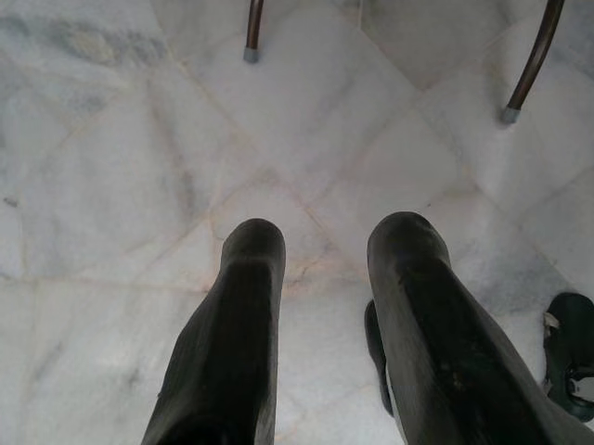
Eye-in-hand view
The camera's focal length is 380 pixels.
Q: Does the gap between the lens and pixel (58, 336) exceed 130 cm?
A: no
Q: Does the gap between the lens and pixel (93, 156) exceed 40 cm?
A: yes
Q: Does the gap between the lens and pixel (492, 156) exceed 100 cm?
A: no
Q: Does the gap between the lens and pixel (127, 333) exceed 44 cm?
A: yes
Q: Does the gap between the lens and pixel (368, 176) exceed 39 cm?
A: yes
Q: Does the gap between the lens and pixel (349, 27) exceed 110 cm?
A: no
